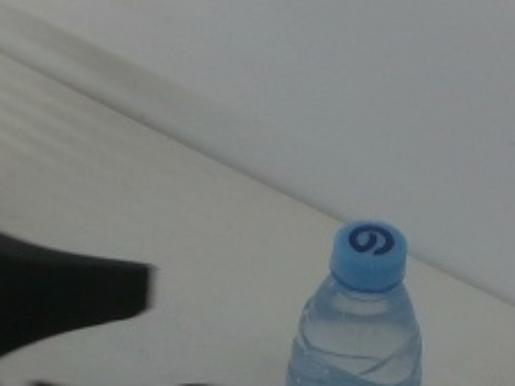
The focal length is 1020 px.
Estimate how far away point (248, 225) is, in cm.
68.4
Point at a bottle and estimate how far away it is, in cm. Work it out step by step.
Position in the image: (355, 382)
Edges: (290, 361), (420, 377)
Size in pixels = sqrt((420 - 290)**2 + (377 - 361)**2) = 131 px
Actual size ~ 5.9 cm
Distance from the camera = focal length * actual size / size in pixels = 1020 * 5.9 / 131 = 45.9 cm
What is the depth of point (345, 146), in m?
0.671
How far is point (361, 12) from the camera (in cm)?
60.0
